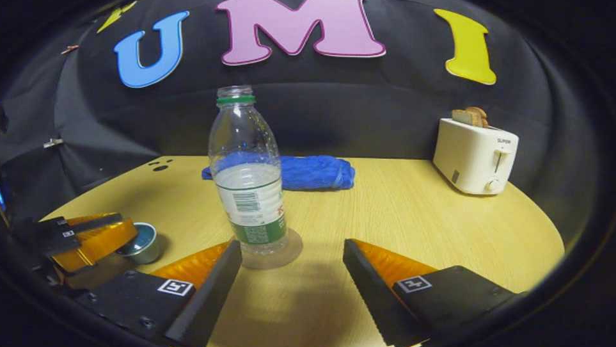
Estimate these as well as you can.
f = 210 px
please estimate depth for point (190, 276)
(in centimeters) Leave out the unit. 8.8
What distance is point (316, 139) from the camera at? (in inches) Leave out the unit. 22.0
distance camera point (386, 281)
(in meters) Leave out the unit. 0.092
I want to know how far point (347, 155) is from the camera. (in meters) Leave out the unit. 0.582
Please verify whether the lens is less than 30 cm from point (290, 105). No
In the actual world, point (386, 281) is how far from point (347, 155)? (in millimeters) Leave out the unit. 511
